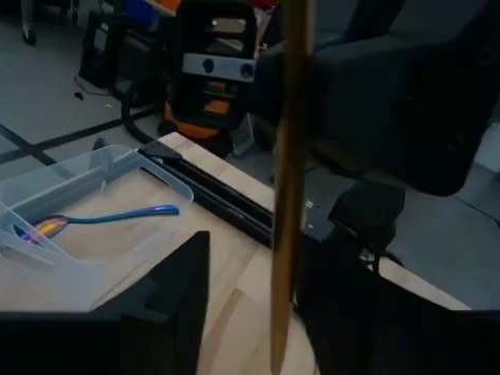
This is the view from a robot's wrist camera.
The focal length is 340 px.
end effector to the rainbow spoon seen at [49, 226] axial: 257 millimeters
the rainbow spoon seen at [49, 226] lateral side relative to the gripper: left
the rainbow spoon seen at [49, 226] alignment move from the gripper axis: left 212 millimeters, then down 117 millimeters
